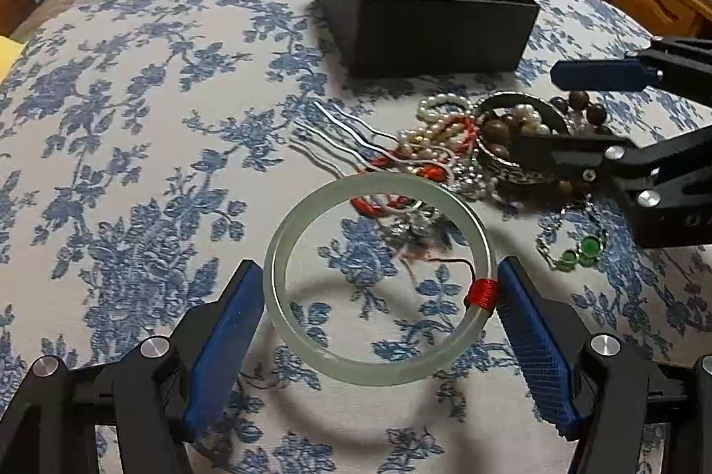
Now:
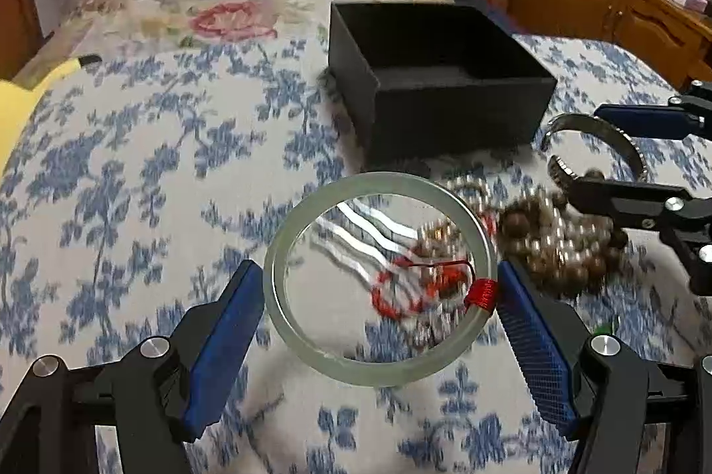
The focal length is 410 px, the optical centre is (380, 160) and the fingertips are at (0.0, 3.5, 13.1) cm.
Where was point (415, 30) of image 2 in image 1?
out of view
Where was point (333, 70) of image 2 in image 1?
[320, 1]
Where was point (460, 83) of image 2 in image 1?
out of view
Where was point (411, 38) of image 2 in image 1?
out of view
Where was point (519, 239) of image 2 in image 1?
[499, 144]
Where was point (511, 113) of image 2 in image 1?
[494, 35]
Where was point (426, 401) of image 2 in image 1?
[404, 299]
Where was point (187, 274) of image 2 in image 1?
[165, 174]
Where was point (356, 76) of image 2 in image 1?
out of view
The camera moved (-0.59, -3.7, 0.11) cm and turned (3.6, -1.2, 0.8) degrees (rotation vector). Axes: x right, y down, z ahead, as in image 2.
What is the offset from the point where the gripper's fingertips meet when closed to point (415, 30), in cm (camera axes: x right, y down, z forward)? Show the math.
In image 1: out of view, so can't triangulate
Depth by eye ≈ 33.4 cm
Right of the camera ≈ 2.9 cm
Down from the camera ≈ -11.1 cm
Offset = (right, down, depth) - fingertips = (2.9, -11.1, 33.4) - (0.0, 3.5, 13.1) = (2.9, -14.6, 20.3) cm
Is that point where the fingertips would close? no
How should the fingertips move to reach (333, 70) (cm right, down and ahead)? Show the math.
In image 1: (320, 1)
Lens distortion: too large to triangulate
Depth by eye ≈ 31.5 cm
Right of the camera ≈ -3.7 cm
Down from the camera ≈ -7.1 cm
Offset = (right, down, depth) - fingertips = (-3.7, -7.1, 31.5) - (0.0, 3.5, 13.1) = (-3.7, -10.6, 18.4) cm
Is that point where the fingertips would close? no
